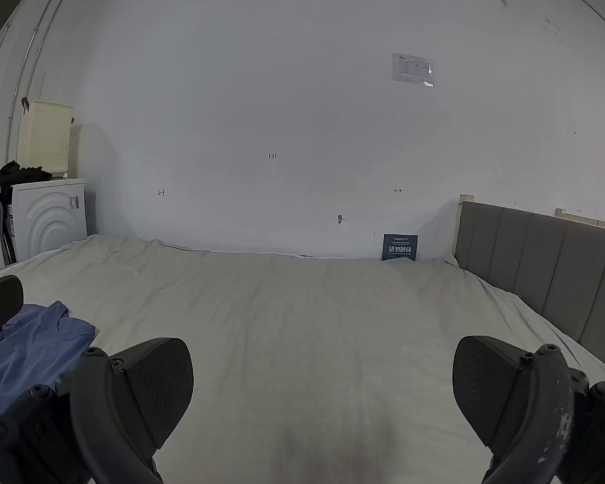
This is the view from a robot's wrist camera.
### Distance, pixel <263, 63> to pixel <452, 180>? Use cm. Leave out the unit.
112.1

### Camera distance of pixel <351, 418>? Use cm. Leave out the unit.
31.8

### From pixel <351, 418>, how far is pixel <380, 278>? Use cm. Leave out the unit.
60.4

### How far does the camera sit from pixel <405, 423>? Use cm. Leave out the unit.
29.5

